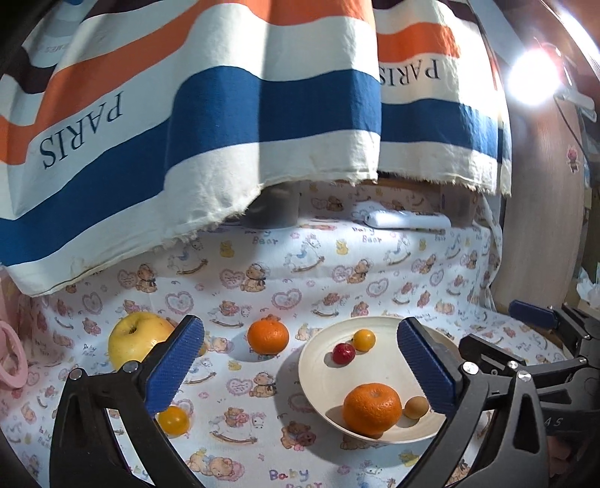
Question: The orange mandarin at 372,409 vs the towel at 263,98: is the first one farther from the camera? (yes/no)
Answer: no

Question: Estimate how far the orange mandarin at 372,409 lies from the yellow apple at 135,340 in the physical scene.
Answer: 21.3 centimeters

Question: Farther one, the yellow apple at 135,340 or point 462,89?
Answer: point 462,89

